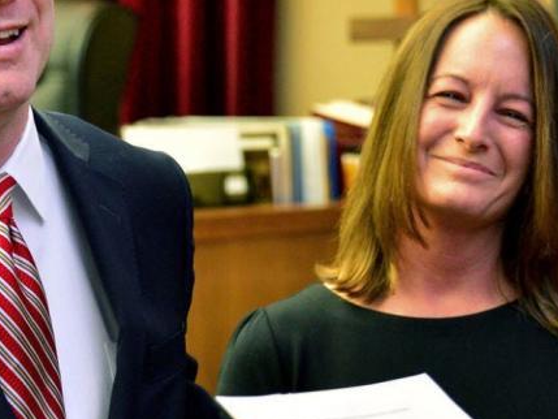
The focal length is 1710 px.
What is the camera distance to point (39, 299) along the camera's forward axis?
1.69 m

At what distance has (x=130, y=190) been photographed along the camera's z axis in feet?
6.21

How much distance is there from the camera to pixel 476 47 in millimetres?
2298

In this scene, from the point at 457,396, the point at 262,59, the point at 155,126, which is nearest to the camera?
the point at 457,396

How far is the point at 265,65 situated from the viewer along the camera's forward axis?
221 inches

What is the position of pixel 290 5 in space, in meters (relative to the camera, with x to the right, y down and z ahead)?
(0.04, -0.67, 5.63)

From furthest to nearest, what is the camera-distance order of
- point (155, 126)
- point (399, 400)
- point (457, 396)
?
point (155, 126), point (457, 396), point (399, 400)

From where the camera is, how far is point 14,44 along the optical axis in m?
1.75

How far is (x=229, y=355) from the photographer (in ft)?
7.34

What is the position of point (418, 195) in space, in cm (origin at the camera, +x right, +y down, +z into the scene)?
(19, -2, 228)

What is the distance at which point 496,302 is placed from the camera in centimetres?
224

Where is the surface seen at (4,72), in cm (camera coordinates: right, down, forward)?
(-27, -14, 172)

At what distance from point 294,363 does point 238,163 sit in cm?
222

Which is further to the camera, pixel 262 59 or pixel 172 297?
pixel 262 59

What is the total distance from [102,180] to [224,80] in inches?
149

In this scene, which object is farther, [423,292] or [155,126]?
[155,126]

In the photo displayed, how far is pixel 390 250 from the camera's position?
7.51ft

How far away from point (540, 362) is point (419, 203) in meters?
0.28

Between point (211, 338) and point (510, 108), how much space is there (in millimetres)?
2005

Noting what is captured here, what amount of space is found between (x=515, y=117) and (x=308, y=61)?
3.32m

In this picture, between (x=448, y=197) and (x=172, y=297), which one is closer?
(x=172, y=297)

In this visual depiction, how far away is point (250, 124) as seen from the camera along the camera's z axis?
176 inches

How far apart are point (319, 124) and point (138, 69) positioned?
1202 mm
